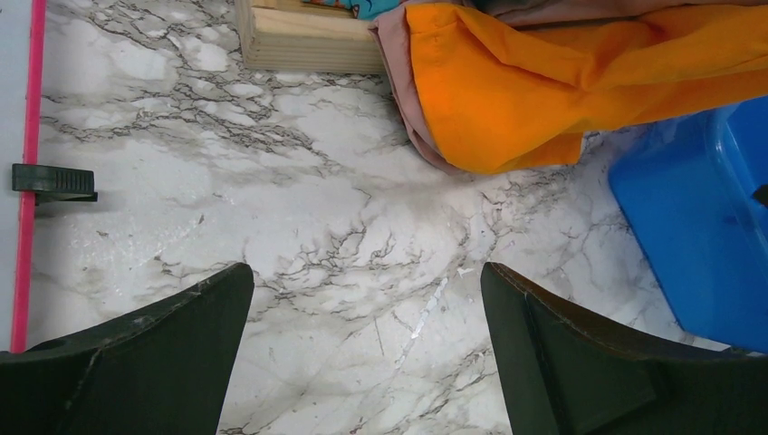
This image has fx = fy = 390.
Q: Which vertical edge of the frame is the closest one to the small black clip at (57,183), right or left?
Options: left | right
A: left
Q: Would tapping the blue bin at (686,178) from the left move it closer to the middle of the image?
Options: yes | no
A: no
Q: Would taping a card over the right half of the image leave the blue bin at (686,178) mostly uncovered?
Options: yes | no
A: no
